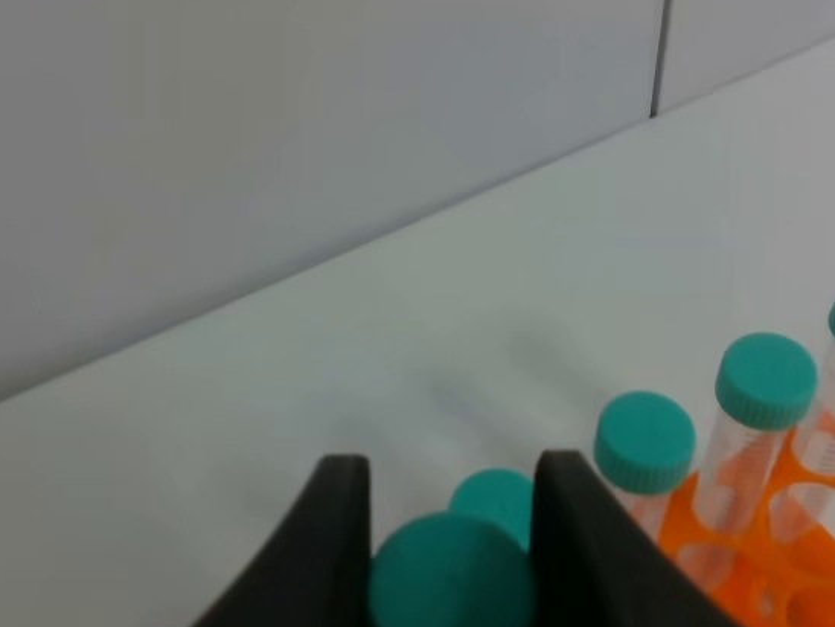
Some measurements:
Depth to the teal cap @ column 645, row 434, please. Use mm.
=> about 224 mm
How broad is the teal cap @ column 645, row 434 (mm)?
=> about 23 mm
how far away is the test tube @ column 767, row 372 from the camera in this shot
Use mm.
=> about 228 mm
